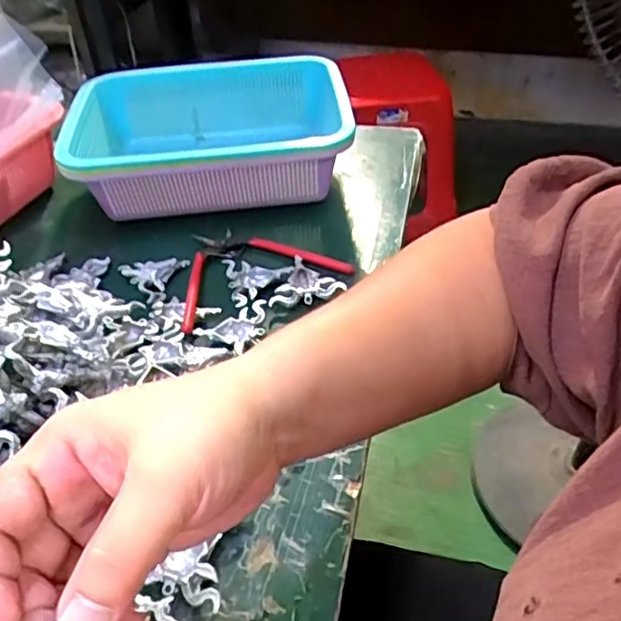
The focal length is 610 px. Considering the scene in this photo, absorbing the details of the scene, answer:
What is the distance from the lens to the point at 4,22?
0.530m

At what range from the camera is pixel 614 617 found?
0.174 m

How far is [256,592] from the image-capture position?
330mm

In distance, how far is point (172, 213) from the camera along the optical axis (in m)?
0.573

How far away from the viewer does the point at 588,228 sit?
0.887 feet

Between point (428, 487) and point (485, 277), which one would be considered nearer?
point (485, 277)

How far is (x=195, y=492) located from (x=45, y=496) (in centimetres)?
5.2

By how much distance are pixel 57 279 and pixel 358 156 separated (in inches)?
12.82

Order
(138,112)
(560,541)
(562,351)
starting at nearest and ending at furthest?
1. (560,541)
2. (562,351)
3. (138,112)

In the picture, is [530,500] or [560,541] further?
[530,500]

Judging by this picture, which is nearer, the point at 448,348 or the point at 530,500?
the point at 448,348

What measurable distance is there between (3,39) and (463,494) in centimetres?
95.1

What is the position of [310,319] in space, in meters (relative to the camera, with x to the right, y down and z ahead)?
(0.000, 0.004, 0.274)

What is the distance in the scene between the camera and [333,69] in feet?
1.901

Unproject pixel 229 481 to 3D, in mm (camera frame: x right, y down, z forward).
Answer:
(-27, 57, 204)

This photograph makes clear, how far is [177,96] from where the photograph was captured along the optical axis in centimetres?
64.0

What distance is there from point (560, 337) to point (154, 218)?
407mm

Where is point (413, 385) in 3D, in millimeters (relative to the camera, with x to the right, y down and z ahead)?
(49, 36, 292)

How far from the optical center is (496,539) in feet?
3.544

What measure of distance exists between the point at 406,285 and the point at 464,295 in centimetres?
3.0

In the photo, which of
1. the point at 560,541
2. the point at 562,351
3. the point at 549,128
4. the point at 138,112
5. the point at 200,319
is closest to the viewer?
the point at 560,541

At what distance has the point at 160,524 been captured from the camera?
19.0cm

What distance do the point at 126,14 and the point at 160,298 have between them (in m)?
1.487
